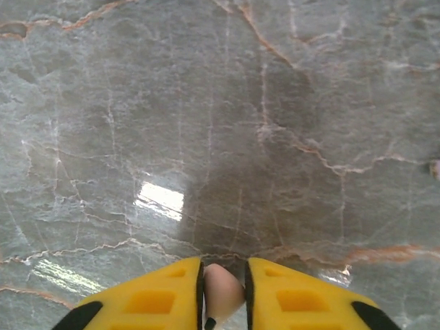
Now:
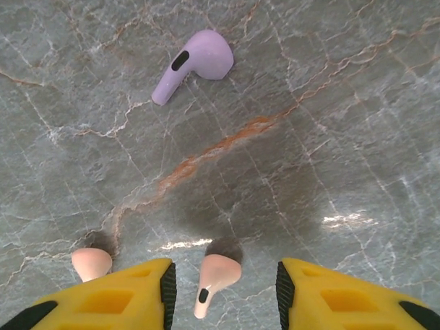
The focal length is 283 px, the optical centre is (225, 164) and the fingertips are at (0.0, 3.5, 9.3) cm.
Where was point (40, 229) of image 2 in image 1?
[171, 220]
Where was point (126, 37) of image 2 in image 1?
out of view
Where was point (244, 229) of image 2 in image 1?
out of view
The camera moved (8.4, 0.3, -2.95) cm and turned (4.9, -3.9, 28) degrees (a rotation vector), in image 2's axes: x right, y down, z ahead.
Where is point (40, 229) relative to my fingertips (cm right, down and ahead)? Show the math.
Match in image 1: (171, 220)
Lens distortion: small
Corrected for the turn = (171, 220) rotated by (-4.9, 3.9, -28) degrees = (228, 259)
Parallax in x = 228 - 40 = 188 px
Pixels from centre = 228 - 225 = 3 px
Depth = (focal length * move right - pixels from centre * move ahead) / parallax = (283 * 8.4 - 3 * (-2.95)) / 188 = (2377.2 - (-8.85)) / 188 = 2386.05 / 188 = 12.7 cm
Right of the camera = (x - centre x) * depth / focal length = (40 - 225) * 12.7 / 283 = -8.3 cm
Down from the camera = (y - centre y) * depth / focal length = (229 - 164) * 12.7 / 283 = 2.9 cm
From the fingertips = (right, down, depth) - fingertips = (-8.3, 2.9, 12.7) - (0.0, 3.5, 9.3) = (-8.3, -0.6, 3.4) cm
Would the fingertips close on that exact spot? no
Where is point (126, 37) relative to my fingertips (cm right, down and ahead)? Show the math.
Match in image 1: out of view, so can't triangulate
Depth by eye ≈ 10.3 cm
Right of the camera = (x - centre x) * depth / focal length = (126 - 225) * 10.3 / 283 = -3.6 cm
Down from the camera = (y - centre y) * depth / focal length = (37 - 164) * 10.3 / 283 = -4.6 cm
From the fingertips = (right, down, depth) - fingertips = (-3.6, -4.6, 10.3) - (0.0, 3.5, 9.3) = (-3.6, -8.1, 1.0) cm
Would the fingertips close on that exact spot? no
